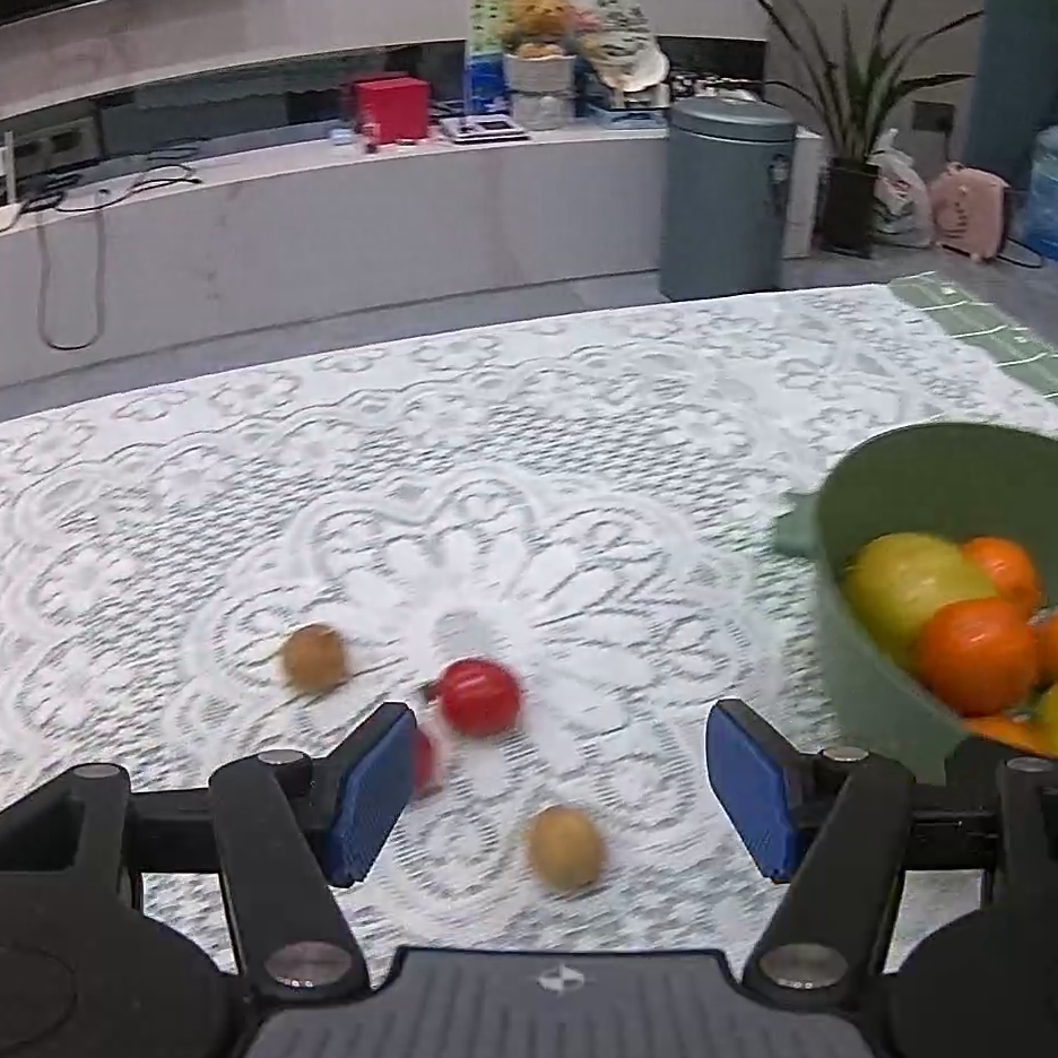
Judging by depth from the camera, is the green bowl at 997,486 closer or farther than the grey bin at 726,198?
Closer
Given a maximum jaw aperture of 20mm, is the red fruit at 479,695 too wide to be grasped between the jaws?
Yep
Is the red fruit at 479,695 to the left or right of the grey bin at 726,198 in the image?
Left
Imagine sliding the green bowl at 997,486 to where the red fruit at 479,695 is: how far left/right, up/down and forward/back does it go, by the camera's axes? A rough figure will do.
228mm left / 78mm down / 48mm back
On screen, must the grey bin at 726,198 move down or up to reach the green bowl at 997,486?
Down
